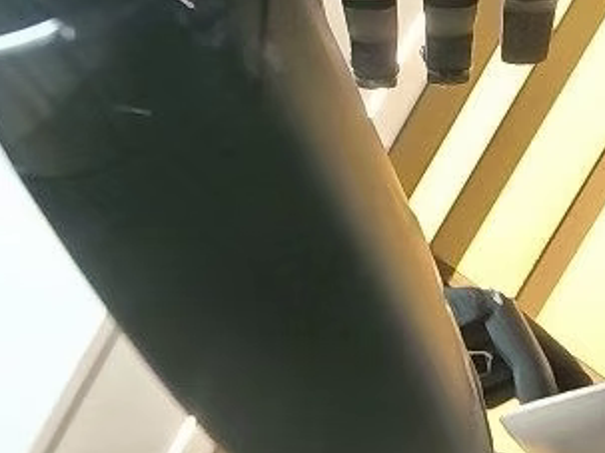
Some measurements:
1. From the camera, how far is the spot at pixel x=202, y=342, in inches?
approximately 2.8 inches
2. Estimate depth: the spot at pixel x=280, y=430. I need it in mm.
approximately 80 millimeters
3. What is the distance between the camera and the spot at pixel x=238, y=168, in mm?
approximately 58 millimeters
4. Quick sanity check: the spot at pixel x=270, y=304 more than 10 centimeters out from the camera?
no
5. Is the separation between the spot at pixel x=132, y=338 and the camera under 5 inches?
yes
